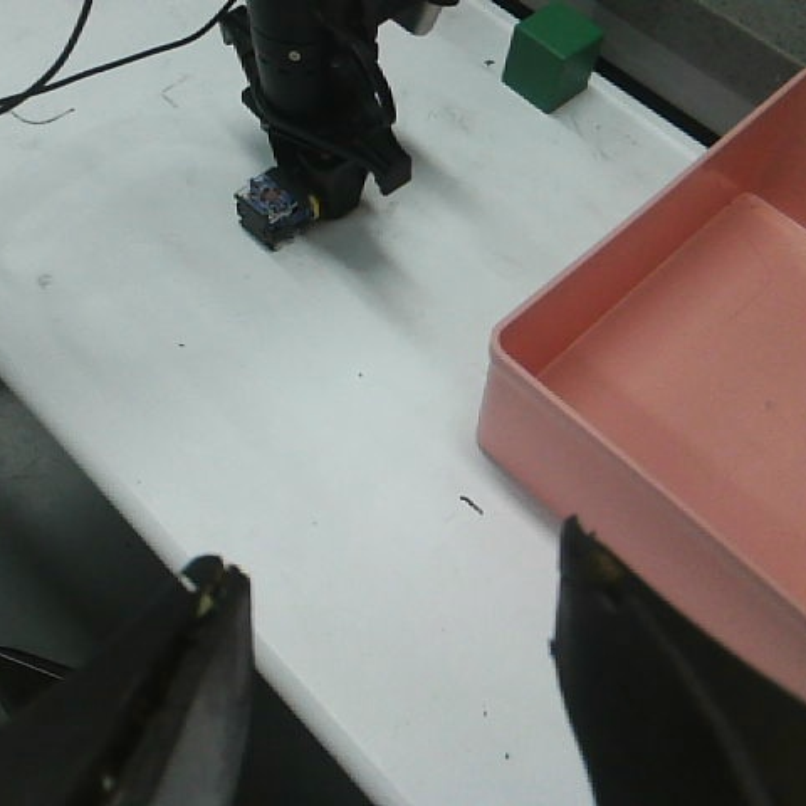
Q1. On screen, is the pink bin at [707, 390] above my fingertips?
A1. Yes.

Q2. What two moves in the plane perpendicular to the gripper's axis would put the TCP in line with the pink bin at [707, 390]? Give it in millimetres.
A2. It's 191 millimeters right and 109 millimeters down in the gripper's frame.

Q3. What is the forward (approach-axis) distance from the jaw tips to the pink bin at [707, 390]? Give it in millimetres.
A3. 373 millimeters forward.

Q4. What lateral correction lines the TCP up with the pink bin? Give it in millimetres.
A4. Around 191 millimeters right.

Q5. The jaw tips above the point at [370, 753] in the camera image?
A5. Yes.

